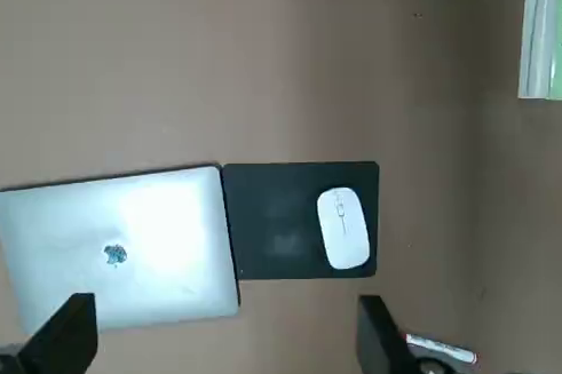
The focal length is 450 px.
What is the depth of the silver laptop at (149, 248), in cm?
61.3
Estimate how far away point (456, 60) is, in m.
0.566
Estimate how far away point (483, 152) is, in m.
0.587
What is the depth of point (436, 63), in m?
0.566
